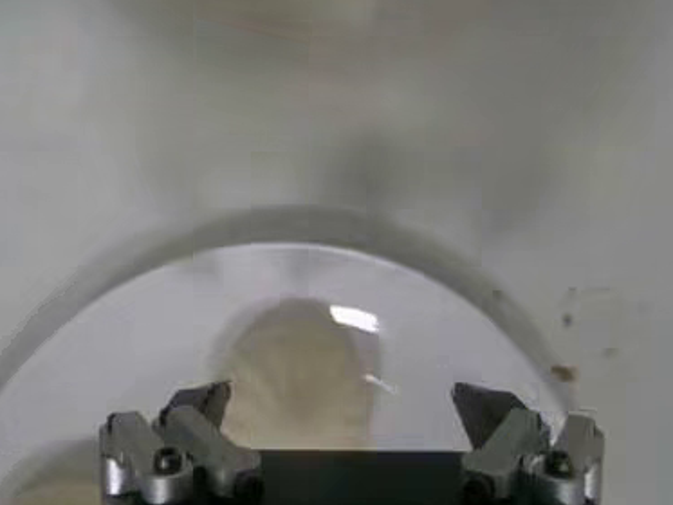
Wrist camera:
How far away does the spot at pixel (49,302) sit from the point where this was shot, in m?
0.291m
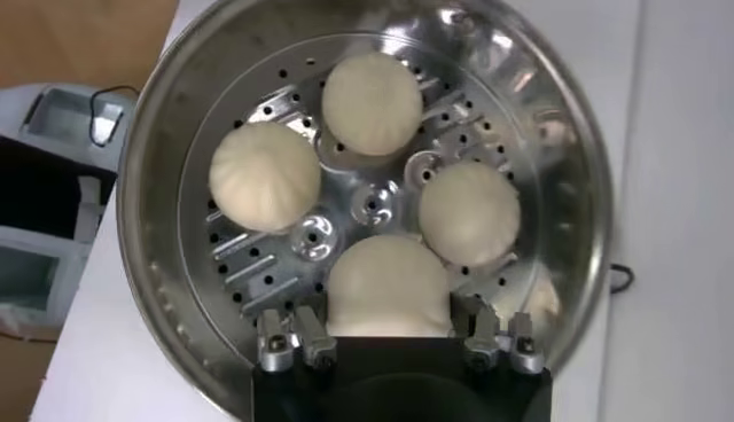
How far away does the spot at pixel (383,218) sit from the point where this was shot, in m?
0.291m
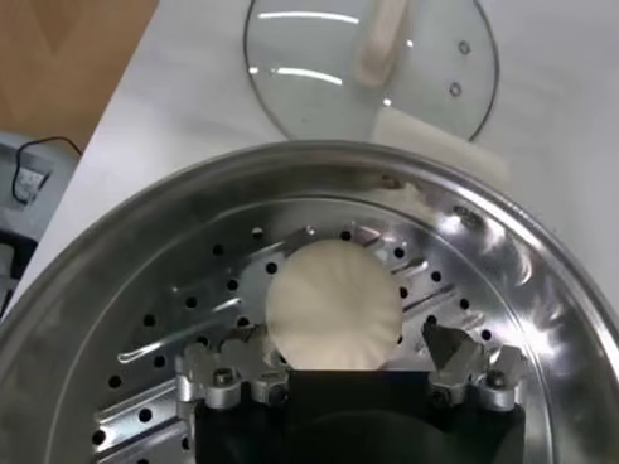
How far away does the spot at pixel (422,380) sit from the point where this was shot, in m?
0.158m
